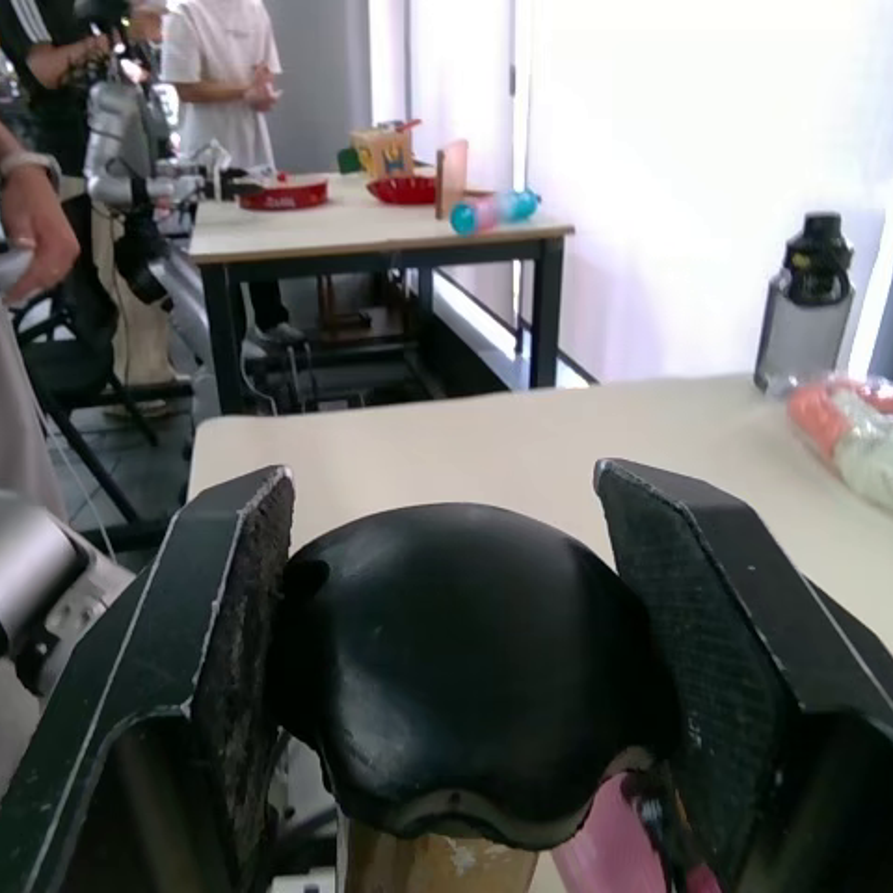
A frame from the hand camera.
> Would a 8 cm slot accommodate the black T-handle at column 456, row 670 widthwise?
Yes
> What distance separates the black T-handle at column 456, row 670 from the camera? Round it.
Around 7 cm.
